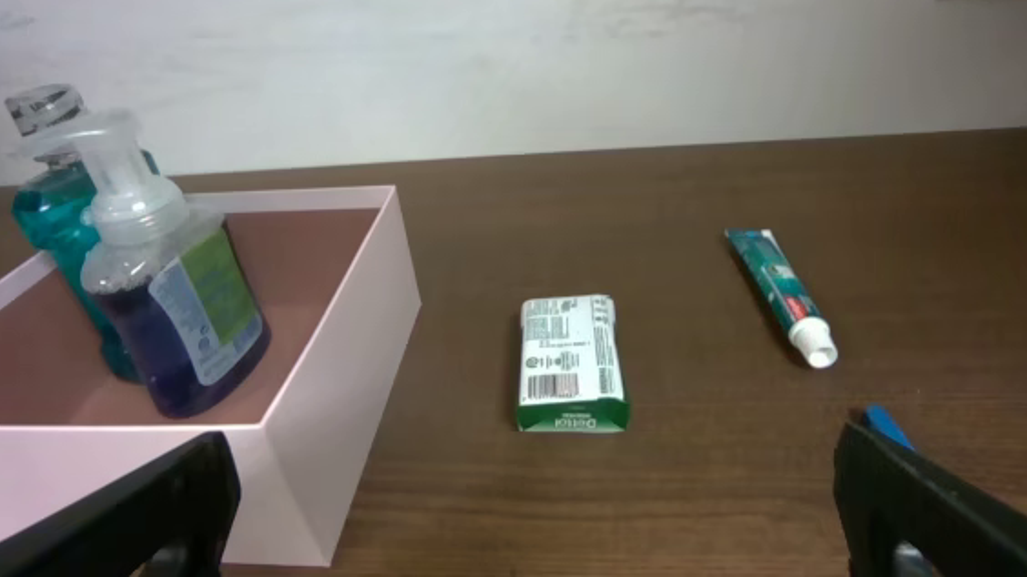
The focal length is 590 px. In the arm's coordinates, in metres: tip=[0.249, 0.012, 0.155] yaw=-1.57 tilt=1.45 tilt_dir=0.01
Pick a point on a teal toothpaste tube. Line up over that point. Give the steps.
Teal toothpaste tube: at (752, 241)
Spot straight below the gripper: below the picture
Error right in the picture: about 0.152 m
Error up in the picture: about 0.300 m
Picture right, in the arm's axes = (cos(yaw), sin(yaw)) = (cos(-1.57), sin(-1.57)) = (0.001, -1.000)
Picture up, in the arm's axes = (-sin(yaw), cos(yaw)) = (1.000, 0.001)
Move = error right * picture right + error up * picture up = 0.152 * (0.001, -1.000) + 0.300 * (1.000, 0.001) = (0.300, -0.152) m
Target = tip + move = (0.249, 0.012) + (0.300, -0.152) = (0.549, -0.140) m
Distance to move = sqrt(0.300^2 + (-0.152)^2) = 0.336 m
Lined up already (within 0.02 m)? 0.336 >= 0.02, so no
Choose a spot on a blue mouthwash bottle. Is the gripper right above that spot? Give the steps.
Blue mouthwash bottle: at (53, 197)
Spot straight below the gripper: below the picture
Error right in the picture: about -0.250 m
Error up in the picture: about 0.210 m
Picture right, in the arm's axes = (cos(yaw), sin(yaw)) = (cos(-1.57), sin(-1.57)) = (0.001, -1.000)
Picture up, in the arm's axes = (-sin(yaw), cos(yaw)) = (1.000, 0.001)
Move = error right * picture right + error up * picture up = -0.250 * (0.001, -1.000) + 0.210 * (1.000, 0.001) = (0.210, 0.250) m
Target = tip + move = (0.249, 0.012) + (0.210, 0.250) = (0.459, 0.262) m
Distance to move = sqrt(0.210^2 + 0.250^2) = 0.326 m
Lined up (within 0.02 m)? 0.326 >= 0.02, so no
